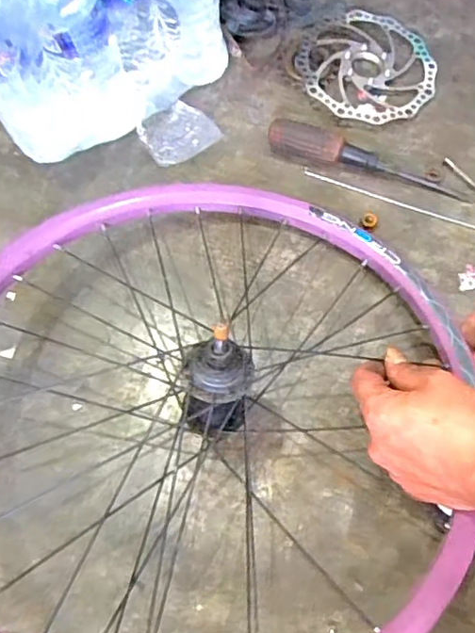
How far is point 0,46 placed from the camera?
1.516 ft

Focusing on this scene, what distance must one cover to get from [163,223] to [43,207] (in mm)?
122

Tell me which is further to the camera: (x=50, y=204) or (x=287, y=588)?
(x=50, y=204)

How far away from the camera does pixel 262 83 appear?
0.60 meters

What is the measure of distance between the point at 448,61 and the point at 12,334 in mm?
536

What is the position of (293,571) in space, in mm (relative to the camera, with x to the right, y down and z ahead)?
(47, 199, 447)

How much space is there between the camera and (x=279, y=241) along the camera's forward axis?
1.802 ft

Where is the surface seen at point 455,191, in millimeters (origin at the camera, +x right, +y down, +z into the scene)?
(222, -127, 547)

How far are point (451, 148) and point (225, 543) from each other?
439 millimetres

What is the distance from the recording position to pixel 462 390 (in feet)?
1.21

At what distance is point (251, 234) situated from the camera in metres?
0.55

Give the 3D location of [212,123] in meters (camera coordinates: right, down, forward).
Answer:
(-0.023, -0.201, 0.590)

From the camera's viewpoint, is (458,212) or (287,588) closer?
(287,588)

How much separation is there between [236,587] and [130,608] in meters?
0.08

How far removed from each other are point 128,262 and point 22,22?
21.4 centimetres

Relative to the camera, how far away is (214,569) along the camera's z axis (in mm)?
452

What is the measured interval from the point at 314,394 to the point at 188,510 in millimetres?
140

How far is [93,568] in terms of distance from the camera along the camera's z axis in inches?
18.04

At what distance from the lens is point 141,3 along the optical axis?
1.674 feet

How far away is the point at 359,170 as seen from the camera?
21.89 inches
